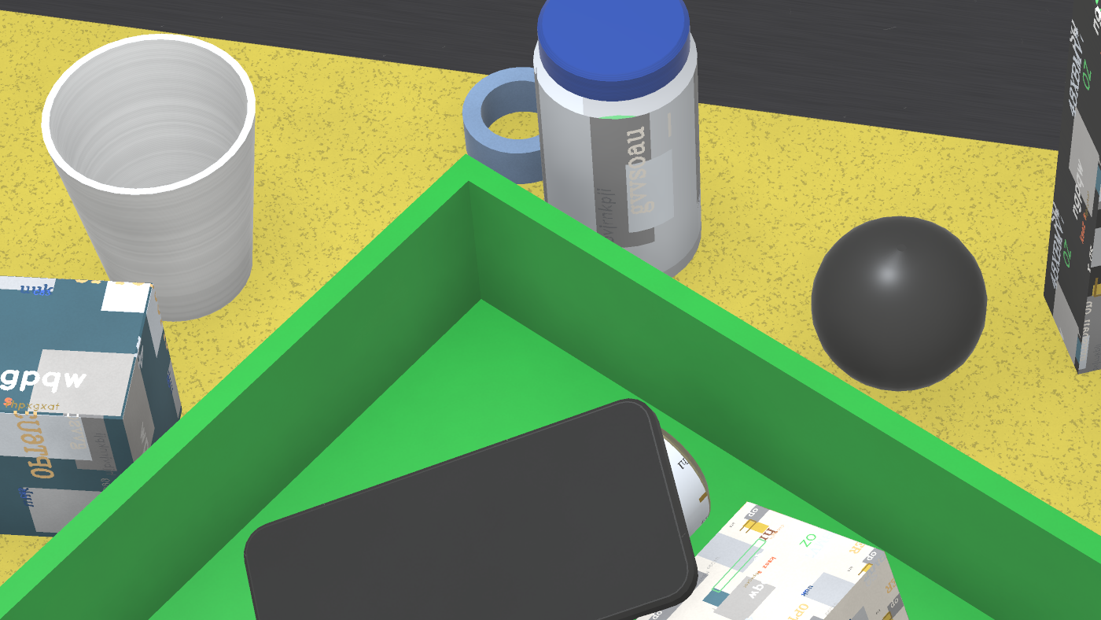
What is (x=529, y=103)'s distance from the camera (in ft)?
4.553

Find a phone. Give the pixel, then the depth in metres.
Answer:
(494, 534), 1.149 metres

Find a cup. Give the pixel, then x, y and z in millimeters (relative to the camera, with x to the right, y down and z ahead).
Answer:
[156, 140], at (-157, -67, 1336)

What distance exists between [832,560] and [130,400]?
0.882 feet

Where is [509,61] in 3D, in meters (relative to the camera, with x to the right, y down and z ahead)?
(-0.030, -0.181, 2.452)

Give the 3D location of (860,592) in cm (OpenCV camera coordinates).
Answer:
(10.3, 9.3, 111.0)

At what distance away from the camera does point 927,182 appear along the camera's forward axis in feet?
4.454

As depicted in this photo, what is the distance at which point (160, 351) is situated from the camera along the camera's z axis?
49.60 inches

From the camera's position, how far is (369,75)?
4.624ft

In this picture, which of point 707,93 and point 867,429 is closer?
point 867,429

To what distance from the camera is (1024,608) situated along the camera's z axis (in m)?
1.204

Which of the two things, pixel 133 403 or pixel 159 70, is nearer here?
pixel 133 403

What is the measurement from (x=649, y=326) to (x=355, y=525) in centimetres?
15.1

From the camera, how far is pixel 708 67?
8.000ft

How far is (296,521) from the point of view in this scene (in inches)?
46.26

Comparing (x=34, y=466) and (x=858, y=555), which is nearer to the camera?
(x=858, y=555)

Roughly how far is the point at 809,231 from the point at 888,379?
104mm

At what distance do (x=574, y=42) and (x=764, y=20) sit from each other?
1238 mm

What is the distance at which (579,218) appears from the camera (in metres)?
1.294
